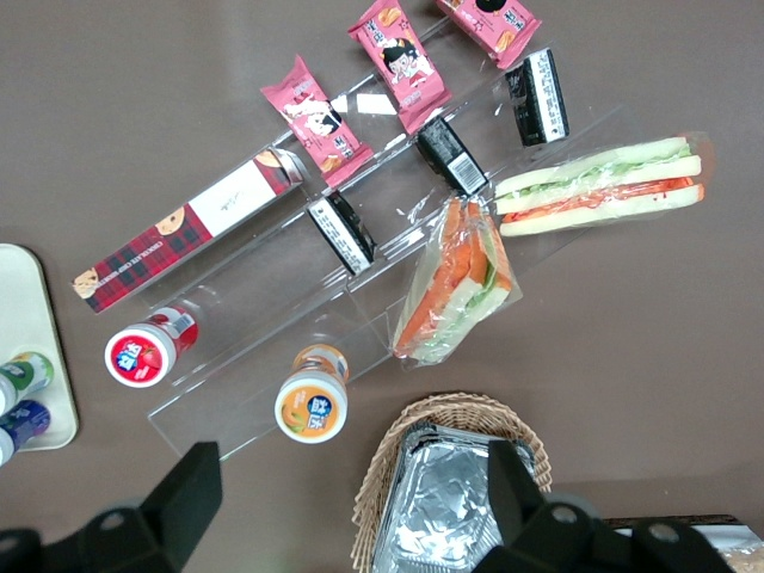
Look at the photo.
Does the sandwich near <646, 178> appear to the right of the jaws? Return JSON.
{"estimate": true}
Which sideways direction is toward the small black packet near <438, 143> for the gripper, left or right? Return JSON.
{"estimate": "right"}
